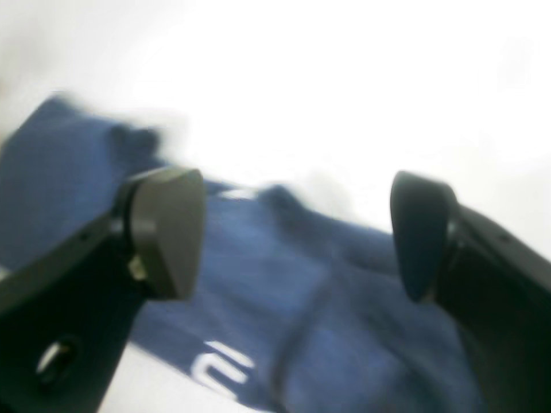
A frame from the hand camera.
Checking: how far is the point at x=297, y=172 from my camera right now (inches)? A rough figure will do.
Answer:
10 in
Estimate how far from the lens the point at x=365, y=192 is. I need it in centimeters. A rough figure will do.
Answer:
24 cm
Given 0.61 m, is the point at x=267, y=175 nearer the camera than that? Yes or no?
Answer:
yes
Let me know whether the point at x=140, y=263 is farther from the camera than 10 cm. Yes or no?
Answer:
no
